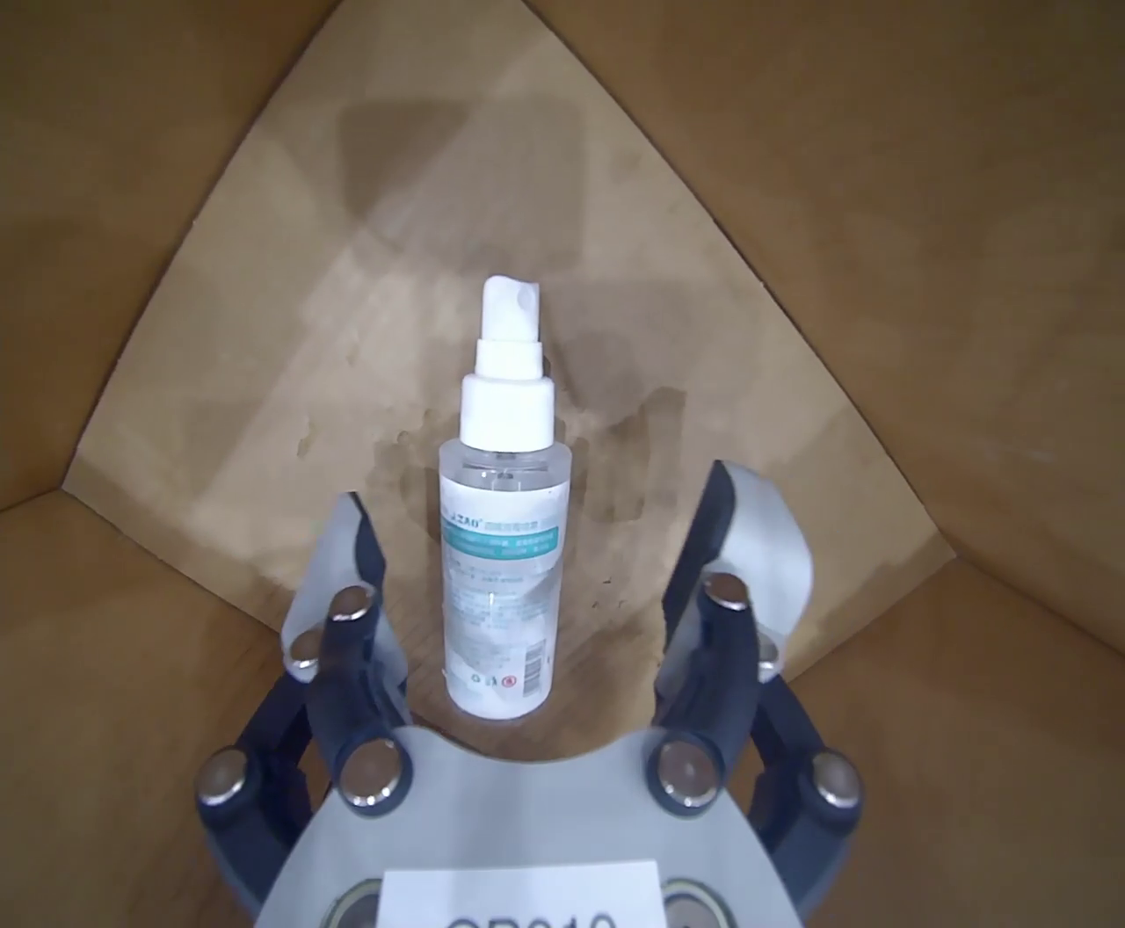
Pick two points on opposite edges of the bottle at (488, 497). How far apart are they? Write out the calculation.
True span ≈ 3.7 cm
Edges: (440, 497), (568, 497)
Apparent span = 568 − 440 = 128 px
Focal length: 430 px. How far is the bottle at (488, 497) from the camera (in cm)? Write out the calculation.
Depth = focal length × true span ÷ apparent span = 430 × 3.7 ÷ 128 = 12.4 cm
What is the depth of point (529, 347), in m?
0.113
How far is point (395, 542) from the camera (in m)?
0.162
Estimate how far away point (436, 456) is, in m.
0.151
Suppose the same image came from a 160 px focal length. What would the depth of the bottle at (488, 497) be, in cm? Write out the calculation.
Depth = focal length × true span ÷ apparent span = 160 × 3.7 ÷ 128 = 4.6 cm
